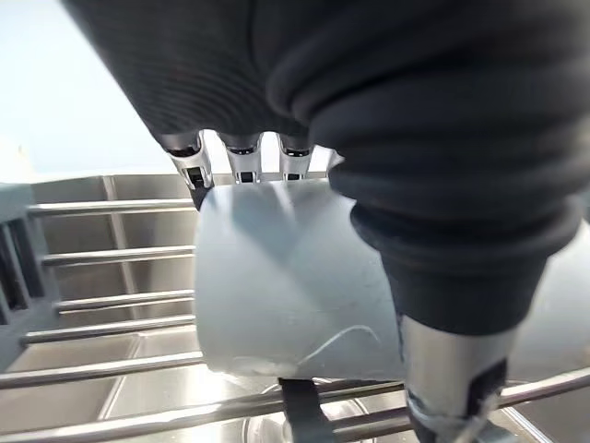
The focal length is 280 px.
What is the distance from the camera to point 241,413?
113 mm

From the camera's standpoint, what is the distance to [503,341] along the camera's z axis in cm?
6.6

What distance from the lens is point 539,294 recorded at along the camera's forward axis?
0.319 feet

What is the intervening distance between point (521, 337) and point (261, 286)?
0.314ft

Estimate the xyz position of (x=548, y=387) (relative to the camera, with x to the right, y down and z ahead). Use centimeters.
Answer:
(10.6, 6.8, 11.9)

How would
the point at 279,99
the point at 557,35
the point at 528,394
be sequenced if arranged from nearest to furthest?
1. the point at 557,35
2. the point at 279,99
3. the point at 528,394

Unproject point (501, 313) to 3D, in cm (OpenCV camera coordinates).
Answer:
(4.3, 1.8, 6.1)

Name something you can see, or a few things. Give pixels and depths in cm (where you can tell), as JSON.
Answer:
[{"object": "cup", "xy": [277, 287], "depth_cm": 10.6}, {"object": "rack", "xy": [102, 254]}]

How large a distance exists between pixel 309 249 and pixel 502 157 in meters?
0.066

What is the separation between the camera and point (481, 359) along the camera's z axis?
6.6 cm

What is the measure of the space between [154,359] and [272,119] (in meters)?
0.116

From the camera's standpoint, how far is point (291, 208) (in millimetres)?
106

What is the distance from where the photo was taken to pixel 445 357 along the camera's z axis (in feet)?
0.218

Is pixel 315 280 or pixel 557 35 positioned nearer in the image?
pixel 557 35

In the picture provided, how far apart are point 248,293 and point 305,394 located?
4.6cm

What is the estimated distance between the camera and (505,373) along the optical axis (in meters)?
0.073

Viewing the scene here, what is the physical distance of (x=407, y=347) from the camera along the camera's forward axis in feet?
0.242
